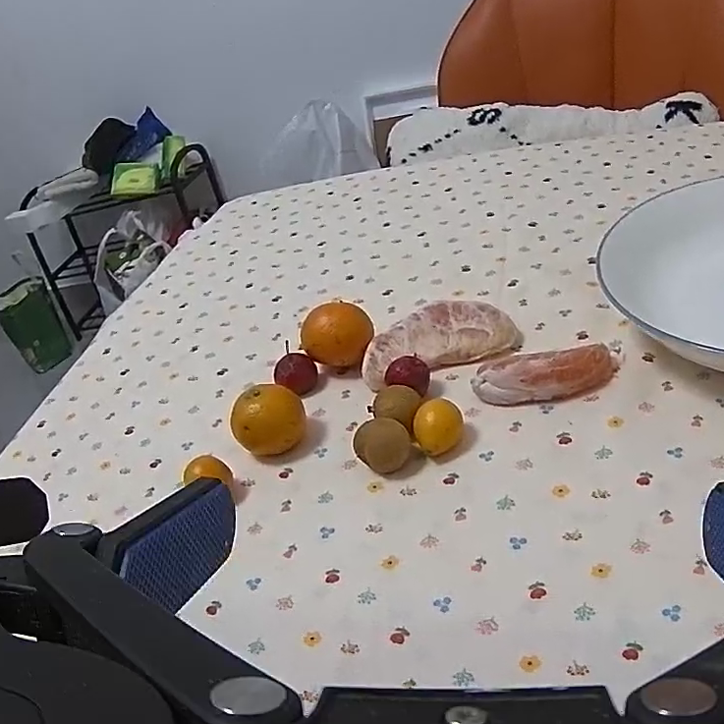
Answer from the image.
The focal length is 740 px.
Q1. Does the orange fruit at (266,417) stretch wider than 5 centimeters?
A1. No.

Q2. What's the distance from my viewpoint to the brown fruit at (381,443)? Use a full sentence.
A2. Relative to the camera, the brown fruit at (381,443) sits at a depth of 33.8 centimeters.

